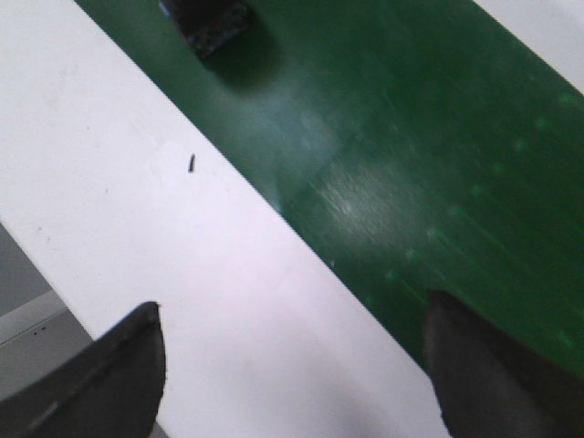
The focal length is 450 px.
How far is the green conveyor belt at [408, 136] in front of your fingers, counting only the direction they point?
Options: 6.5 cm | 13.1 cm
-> 13.1 cm
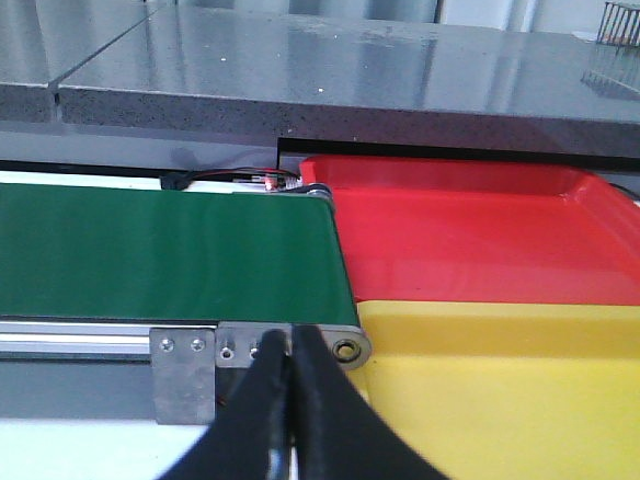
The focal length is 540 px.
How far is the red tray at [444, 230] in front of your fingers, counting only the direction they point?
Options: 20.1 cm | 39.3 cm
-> 39.3 cm
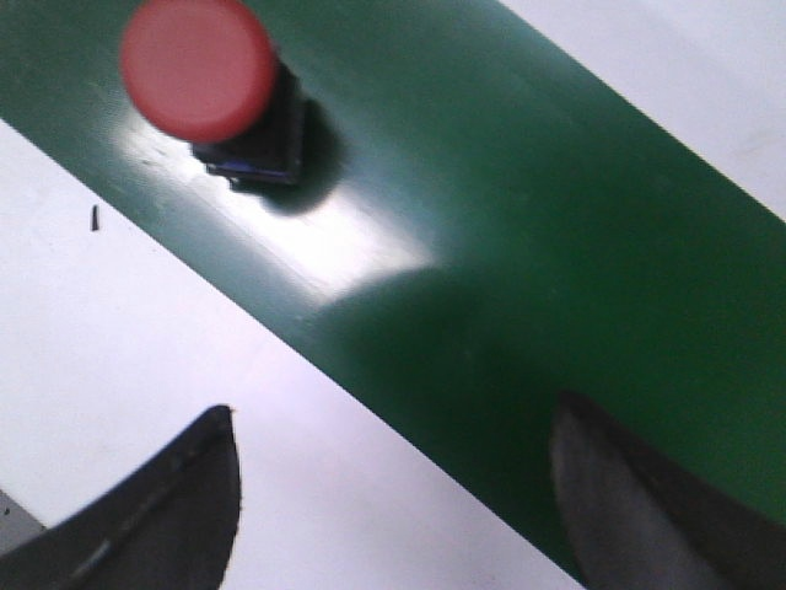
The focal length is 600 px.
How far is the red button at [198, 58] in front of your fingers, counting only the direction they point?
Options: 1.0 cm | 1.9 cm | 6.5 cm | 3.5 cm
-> 6.5 cm
